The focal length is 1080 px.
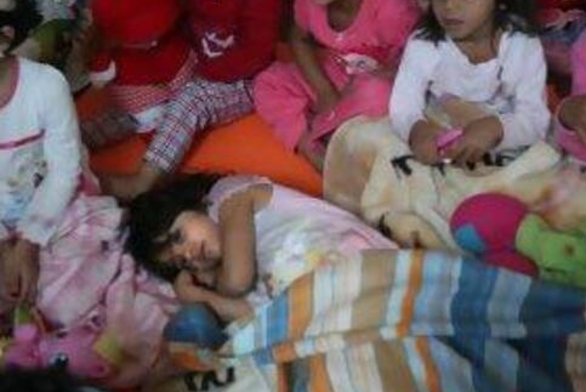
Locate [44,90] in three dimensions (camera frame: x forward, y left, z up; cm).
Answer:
(158, 36, 15)

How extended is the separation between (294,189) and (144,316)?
1.08ft

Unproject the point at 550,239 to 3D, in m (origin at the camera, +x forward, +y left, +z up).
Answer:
(1.49, -0.36, -0.06)

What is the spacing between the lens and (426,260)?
142 cm

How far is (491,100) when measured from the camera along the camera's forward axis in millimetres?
1739

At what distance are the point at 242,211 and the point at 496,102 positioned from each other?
0.47 m

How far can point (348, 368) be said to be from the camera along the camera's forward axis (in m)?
1.37

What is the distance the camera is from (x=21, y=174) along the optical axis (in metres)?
1.64

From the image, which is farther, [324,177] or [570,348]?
[324,177]

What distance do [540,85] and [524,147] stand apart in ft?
0.34

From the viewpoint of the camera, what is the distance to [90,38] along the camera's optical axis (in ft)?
6.29

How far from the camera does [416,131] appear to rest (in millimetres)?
1684

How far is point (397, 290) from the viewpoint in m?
1.41

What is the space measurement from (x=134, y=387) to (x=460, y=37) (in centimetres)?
74

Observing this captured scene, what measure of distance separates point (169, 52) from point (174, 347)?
64cm

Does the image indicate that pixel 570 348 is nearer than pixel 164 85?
Yes

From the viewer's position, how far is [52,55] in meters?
1.89

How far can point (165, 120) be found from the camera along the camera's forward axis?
6.06ft

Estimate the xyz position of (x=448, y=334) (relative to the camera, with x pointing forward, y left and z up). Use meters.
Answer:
(1.39, -0.20, -0.18)

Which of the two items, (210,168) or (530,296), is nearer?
(530,296)

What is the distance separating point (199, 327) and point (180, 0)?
0.67 m
